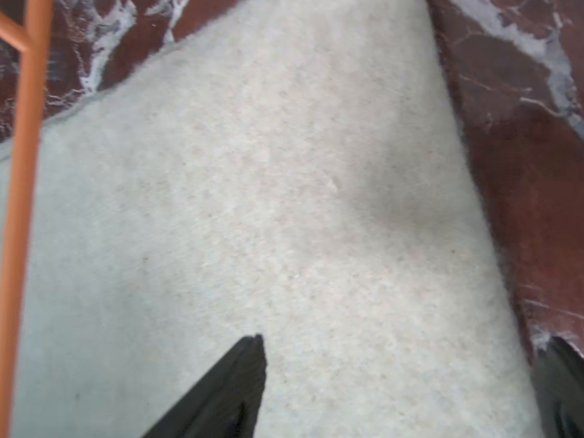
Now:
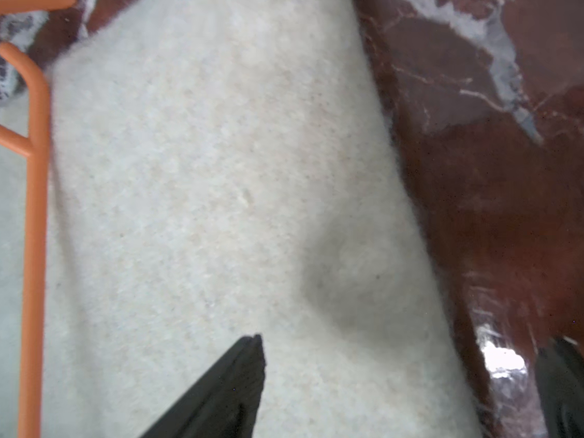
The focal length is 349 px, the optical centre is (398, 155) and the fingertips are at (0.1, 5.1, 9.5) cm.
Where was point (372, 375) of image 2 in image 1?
[444, 334]
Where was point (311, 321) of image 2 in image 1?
[389, 289]
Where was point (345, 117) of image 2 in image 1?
[428, 117]
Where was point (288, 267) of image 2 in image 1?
[371, 244]
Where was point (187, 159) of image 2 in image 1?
[278, 150]
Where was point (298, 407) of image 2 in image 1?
[372, 364]
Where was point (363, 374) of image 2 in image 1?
[436, 333]
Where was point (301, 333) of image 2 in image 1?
[378, 300]
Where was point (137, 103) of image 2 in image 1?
[232, 101]
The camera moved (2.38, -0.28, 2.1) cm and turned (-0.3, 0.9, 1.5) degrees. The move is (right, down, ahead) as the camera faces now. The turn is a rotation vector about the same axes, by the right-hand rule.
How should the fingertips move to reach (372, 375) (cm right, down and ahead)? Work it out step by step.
Match in image 1: (444, 334)
Lens distortion: small
Corrected for the turn = (444, 334) rotated by (0.3, -0.9, -1.5) degrees = (443, 330)
Shift in x = 443 - 372 = 71 px
Pixels from centre = 443 - 398 = 45 px
Depth = (focal length * move right - pixels from centre * move ahead) / shift = (349 * 2.38 - 45 * 2.1) / 71 = (830.62 - 94.5) / 71 = 736.12 / 71 = 10.4 cm
Right of the camera ≈ -0.8 cm
Down from the camera ≈ 6.1 cm
Offset = (right, down, depth) - fingertips = (-0.8, 6.1, 10.4) - (0.1, 5.1, 9.5) = (-0.9, 1.0, 0.9) cm
Between the fingers? maybe
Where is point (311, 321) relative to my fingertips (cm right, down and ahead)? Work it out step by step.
Match in image 1: (389, 289)
Lens distortion: small
Corrected for the turn = (389, 289) rotated by (0.3, -0.9, -1.5) degrees = (387, 287)
Shift in x = 387 - 311 = 76 px
Pixels from centre = 387 - 398 = -11 px
Depth = (focal length * move right - pixels from centre * move ahead) / shift = (349 * 2.38 - (-11) * 2.1) / 76 = (830.62 - (-23.1)) / 76 = 853.72 / 76 = 11.2 cm
Right of the camera ≈ -2.8 cm
Down from the camera ≈ 5.0 cm
Offset = (right, down, depth) - fingertips = (-2.8, 5.0, 11.2) - (0.1, 5.1, 9.5) = (-2.9, -0.1, 1.7) cm
Between the fingers? no
